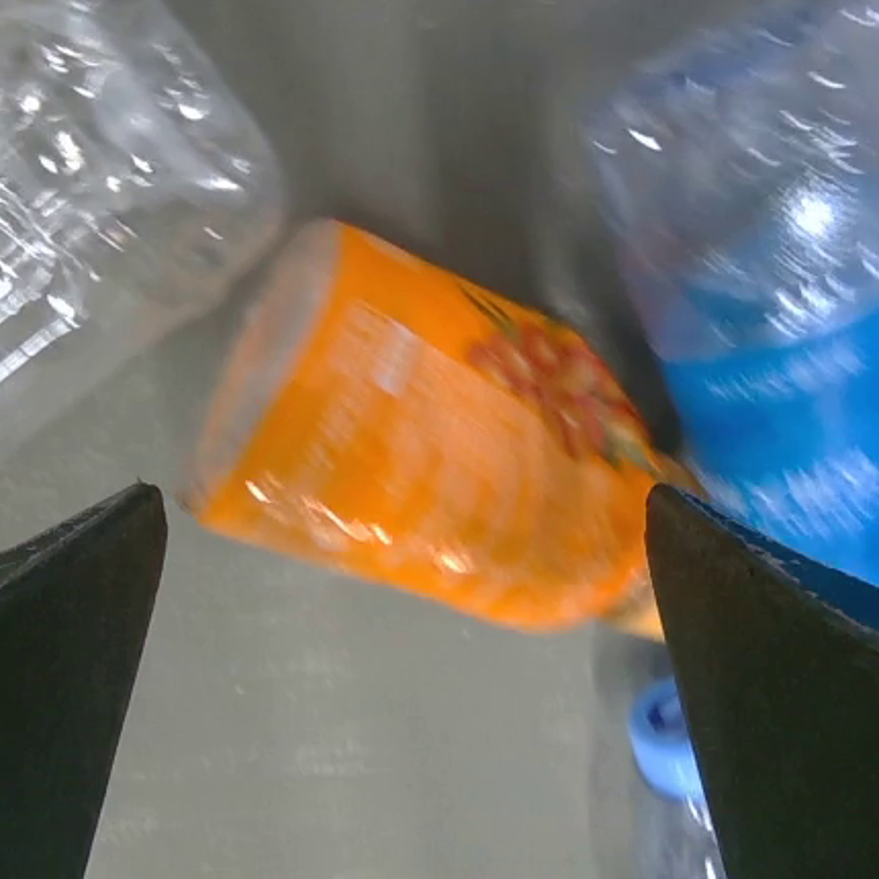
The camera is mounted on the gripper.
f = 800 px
Left or right of the claw is the blue cap at (659,730)?
right

distance from fingertips to the orange bottle at (413,434)? Measure in centimetres. Just the number.
1.8

How far is the blue cap at (659,730) from me, looking through this camera? Measure in centimetres. Just the number.
20.4

